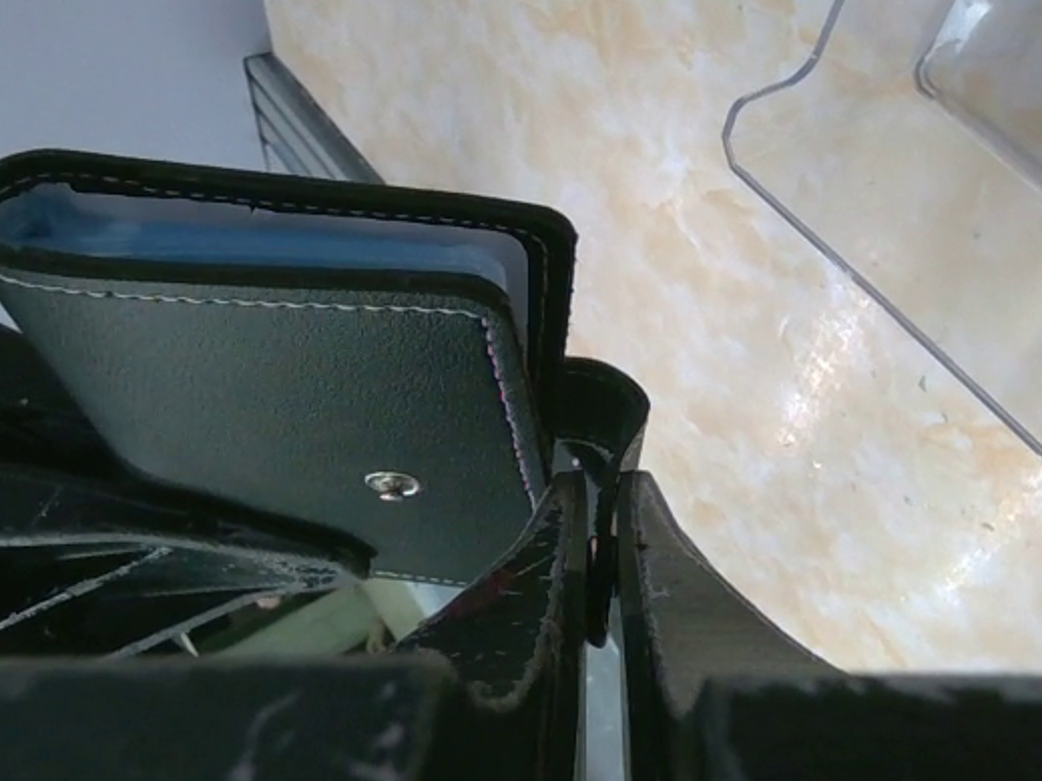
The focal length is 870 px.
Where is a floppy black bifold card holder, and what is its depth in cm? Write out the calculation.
Position in the image: (298, 330)
Endpoints: (32, 341), (553, 399)
Span in pixels = √((553 − 32)² + (399 − 341)²) = 524 px
Physical span ≈ 7.0 cm
Depth = focal length × physical span ÷ span in pixels = 870 × 7.0 ÷ 524 = 11.6 cm
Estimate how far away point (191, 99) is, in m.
0.672
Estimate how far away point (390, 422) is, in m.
0.125
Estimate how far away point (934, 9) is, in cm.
20.0
